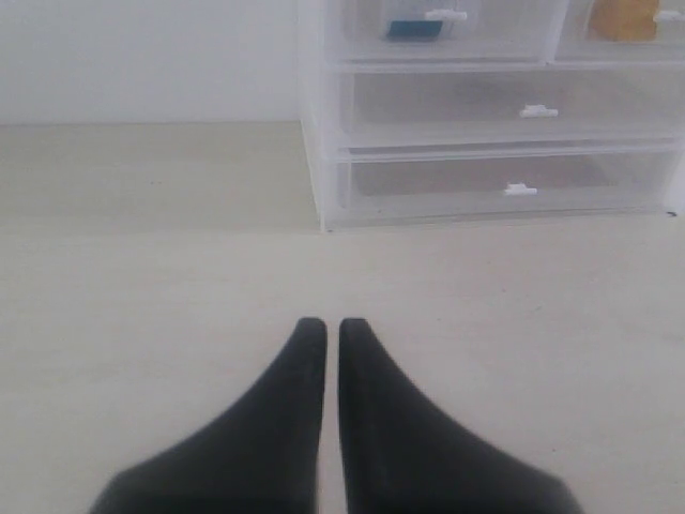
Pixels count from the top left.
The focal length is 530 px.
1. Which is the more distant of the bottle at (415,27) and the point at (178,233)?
The point at (178,233) is the more distant one.
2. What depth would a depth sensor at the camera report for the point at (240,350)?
Roughly 36.1 centimeters from the viewpoint.
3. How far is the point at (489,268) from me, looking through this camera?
I'd estimate 44.3 centimeters.
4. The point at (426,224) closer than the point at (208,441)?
No.
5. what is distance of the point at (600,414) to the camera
It's about 32.8 centimeters away.
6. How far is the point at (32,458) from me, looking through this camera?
Looks like 29.4 centimeters.
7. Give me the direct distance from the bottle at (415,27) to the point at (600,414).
I'd say 29.0 centimeters.
